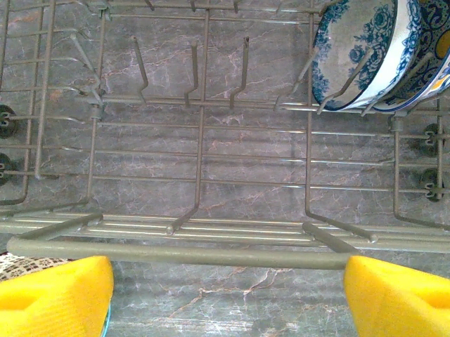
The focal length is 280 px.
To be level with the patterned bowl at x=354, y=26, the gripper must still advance 23.6 cm.
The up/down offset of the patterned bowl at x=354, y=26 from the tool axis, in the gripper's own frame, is 7.9 cm up.
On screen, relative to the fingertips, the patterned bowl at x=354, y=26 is higher.
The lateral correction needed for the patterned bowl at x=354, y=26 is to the right.
